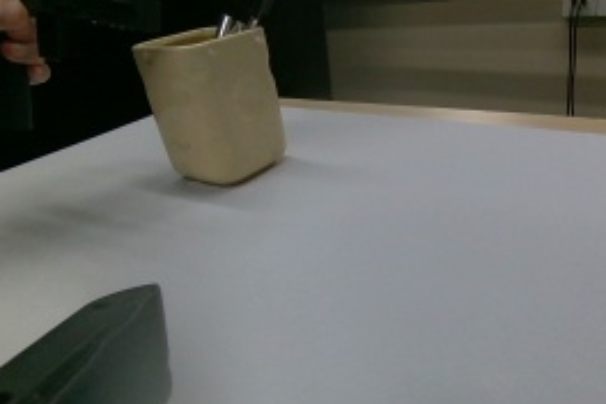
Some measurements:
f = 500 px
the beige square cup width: 9.4 centimeters
